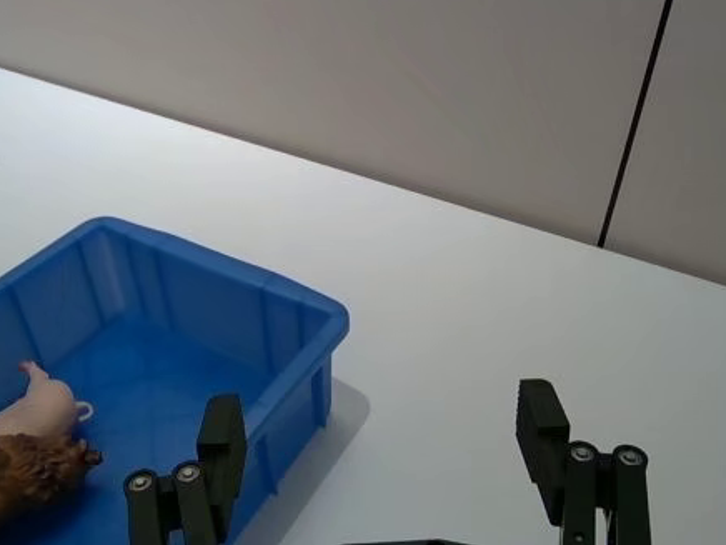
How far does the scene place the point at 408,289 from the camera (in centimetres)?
45.3

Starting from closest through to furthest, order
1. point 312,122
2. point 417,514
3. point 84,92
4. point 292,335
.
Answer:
point 417,514 → point 292,335 → point 312,122 → point 84,92

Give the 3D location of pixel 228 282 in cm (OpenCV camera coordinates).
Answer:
(-7.2, 0.5, 35.5)

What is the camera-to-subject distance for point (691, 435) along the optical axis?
0.359 meters

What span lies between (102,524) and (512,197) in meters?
0.357

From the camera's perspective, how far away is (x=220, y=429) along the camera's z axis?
0.532 ft

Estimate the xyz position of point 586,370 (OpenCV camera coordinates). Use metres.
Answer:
(0.134, 0.058, 0.395)

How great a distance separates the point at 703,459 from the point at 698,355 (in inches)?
3.05

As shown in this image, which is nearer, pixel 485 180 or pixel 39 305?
pixel 39 305

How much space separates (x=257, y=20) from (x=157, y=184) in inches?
6.33

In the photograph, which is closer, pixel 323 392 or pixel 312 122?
pixel 323 392

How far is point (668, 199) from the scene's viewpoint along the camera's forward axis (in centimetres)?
44.8

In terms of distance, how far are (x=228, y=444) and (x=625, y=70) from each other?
1.204ft

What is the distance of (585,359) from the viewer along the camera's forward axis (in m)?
0.402

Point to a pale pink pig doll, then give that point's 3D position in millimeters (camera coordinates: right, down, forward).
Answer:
[22,422], at (-167, 74, 324)

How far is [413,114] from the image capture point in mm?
514

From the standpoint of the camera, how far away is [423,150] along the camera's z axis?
52.8 centimetres

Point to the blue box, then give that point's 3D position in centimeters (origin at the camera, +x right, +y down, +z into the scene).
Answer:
(283, 315), at (-4.1, 2.2, 34.7)

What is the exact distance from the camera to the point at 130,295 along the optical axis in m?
0.409
